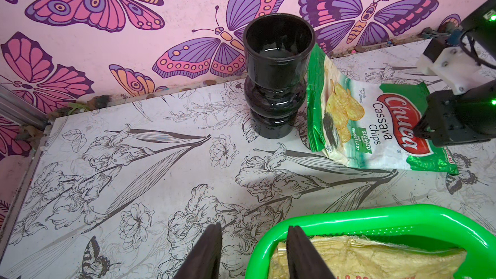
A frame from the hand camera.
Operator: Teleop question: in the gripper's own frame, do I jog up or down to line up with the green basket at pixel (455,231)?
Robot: down
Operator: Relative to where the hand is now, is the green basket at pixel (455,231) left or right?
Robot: right
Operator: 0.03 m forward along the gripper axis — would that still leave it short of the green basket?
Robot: yes
